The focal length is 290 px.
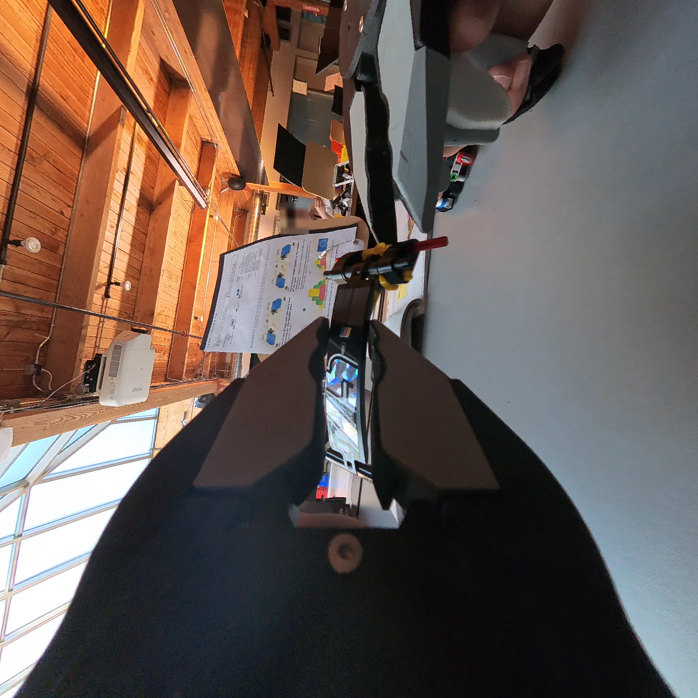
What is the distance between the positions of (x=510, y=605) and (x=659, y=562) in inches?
4.06

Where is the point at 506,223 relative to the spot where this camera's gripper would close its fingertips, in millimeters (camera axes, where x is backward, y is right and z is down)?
(-60, 115, -76)

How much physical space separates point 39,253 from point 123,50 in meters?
2.40

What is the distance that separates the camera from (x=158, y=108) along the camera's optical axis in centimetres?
428.6

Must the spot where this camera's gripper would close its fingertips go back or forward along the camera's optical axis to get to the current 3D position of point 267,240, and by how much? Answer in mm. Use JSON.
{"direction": "forward", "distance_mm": 568}

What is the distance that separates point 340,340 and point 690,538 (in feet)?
0.45

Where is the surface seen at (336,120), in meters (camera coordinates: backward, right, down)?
(-4.392, -0.183, -3.421)

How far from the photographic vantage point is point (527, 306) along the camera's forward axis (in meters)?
0.18

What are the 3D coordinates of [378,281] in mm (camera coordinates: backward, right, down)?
(-138, 14, -32)

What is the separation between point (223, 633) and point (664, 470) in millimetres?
140

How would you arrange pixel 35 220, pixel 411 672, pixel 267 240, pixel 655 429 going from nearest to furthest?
pixel 411 672, pixel 655 429, pixel 267 240, pixel 35 220

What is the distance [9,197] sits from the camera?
243.3 centimetres

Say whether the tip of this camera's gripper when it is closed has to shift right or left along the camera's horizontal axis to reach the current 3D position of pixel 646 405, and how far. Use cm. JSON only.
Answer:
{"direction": "right", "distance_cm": 11.1}

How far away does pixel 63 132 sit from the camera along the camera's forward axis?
2842 millimetres

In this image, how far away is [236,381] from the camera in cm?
9.3

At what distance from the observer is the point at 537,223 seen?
0.594 ft

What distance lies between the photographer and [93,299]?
3.43 m

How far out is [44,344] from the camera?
114.17 inches

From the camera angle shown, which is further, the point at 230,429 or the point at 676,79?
the point at 676,79

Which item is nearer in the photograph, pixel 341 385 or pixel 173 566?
pixel 173 566

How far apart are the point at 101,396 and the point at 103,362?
0.33m

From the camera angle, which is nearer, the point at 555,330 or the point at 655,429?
the point at 655,429

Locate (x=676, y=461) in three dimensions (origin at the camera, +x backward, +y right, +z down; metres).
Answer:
(-0.098, 0.110, 0.038)

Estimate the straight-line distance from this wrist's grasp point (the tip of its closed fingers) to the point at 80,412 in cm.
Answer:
361.6

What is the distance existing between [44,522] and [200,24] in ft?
23.44

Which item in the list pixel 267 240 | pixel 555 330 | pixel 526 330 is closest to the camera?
pixel 555 330

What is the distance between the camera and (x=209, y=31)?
379.8cm
